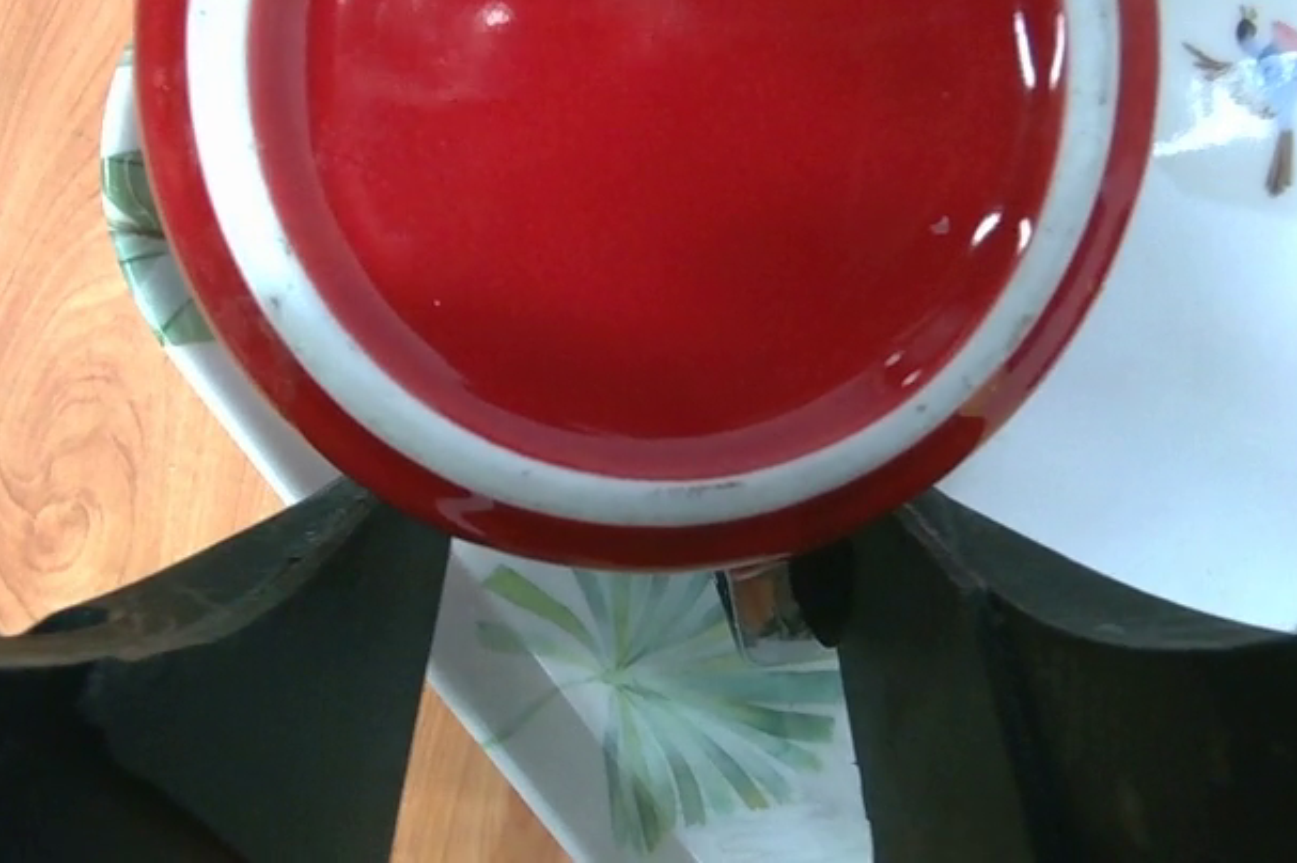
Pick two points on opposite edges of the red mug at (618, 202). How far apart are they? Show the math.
Actual size ≈ 8.6 cm
Endpoints: (159, 202), (1133, 202)
Size in pixels = 1133 − 159 = 974 px
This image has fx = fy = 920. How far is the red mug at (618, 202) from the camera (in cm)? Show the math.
Distance from the camera = focal length × actual size ÷ size in pixels = 920 × 8.6 ÷ 974 = 8.1 cm
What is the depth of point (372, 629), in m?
0.108
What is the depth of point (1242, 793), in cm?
5.0
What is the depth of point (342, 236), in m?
0.082
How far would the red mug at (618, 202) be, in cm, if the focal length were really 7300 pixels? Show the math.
Distance from the camera = focal length × actual size ÷ size in pixels = 7300 × 8.6 ÷ 974 = 64.5 cm
